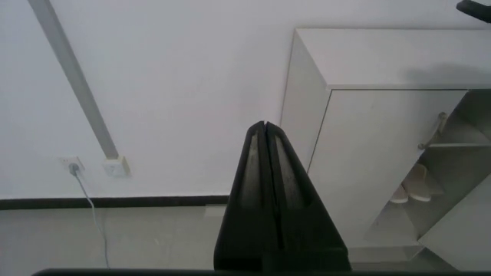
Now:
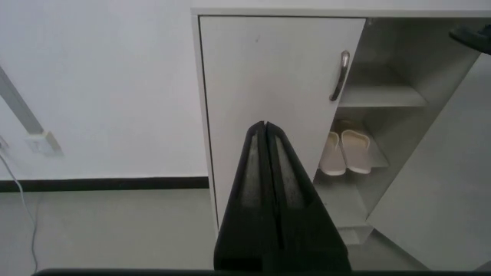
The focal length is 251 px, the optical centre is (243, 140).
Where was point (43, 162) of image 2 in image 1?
[113, 183]
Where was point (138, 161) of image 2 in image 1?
[200, 182]
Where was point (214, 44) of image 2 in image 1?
[339, 111]
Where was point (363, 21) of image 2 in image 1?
[465, 91]
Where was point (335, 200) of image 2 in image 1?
[386, 220]
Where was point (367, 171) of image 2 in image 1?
[428, 199]
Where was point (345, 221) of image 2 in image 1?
[395, 241]
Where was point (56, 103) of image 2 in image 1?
[137, 133]
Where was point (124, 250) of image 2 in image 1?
[191, 265]
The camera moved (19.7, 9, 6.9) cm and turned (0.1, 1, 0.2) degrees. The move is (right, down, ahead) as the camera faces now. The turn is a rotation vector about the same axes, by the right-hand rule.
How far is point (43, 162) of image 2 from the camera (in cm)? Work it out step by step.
In image 1: (113, 183)
Lens distortion: small
Corrected for the turn = (113, 183) rotated by (-0.1, -1, -0.2) degrees = (108, 184)
Disparity in x = 108 - 43 = 65 px
Pixels from centre = 108 - 243 = -135 px
Depth = (focal length * move right - pixels from centre * move ahead) / disparity = (251 * 19.7 - (-135) * 6.9) / 65 = (4944.7 - (-931.5)) / 65 = 5876.2 / 65 = 90.4 cm
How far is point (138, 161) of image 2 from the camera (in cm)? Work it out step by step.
In image 1: (200, 182)
Lens distortion: small
Corrected for the turn = (200, 182) rotated by (-0.1, -1, -0.2) degrees = (196, 183)
Disparity in x = 196 - 138 = 58 px
Pixels from centre = 196 - 243 = -47 px
Depth = (focal length * move right - pixels from centre * move ahead) / disparity = (251 * 19.7 - (-47) * 6.9) / 58 = (4944.7 - (-324.3)) / 58 = 5269 / 58 = 90.8 cm
